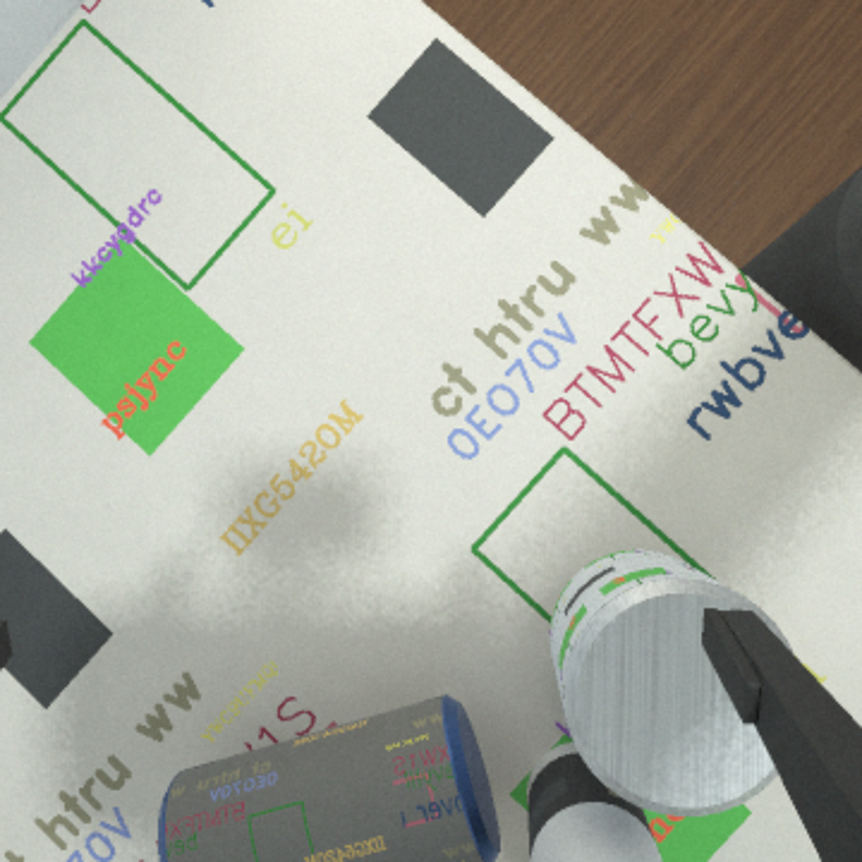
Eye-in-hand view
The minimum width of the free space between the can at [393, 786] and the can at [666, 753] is 4.1cm.
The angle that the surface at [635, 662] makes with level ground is 0 degrees.
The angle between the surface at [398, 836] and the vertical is 83 degrees.
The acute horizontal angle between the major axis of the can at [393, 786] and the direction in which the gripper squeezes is 16 degrees.
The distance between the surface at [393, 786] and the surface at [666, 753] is 10.6cm.
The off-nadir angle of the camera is 5 degrees.
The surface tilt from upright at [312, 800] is 61 degrees.
